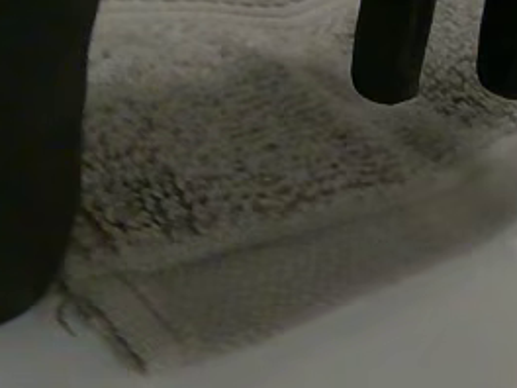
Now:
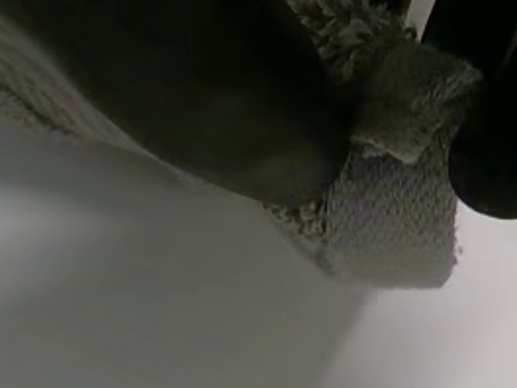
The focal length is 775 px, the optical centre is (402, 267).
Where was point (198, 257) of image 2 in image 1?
out of view
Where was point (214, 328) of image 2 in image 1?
out of view
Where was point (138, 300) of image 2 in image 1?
out of view
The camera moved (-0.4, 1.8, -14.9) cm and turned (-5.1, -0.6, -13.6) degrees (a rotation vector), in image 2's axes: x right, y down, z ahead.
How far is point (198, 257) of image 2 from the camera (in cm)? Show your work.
Match in image 1: out of view, so can't triangulate
Depth ≈ 20.3 cm
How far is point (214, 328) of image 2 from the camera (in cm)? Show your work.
Match in image 1: out of view, so can't triangulate
Depth ≈ 19.6 cm
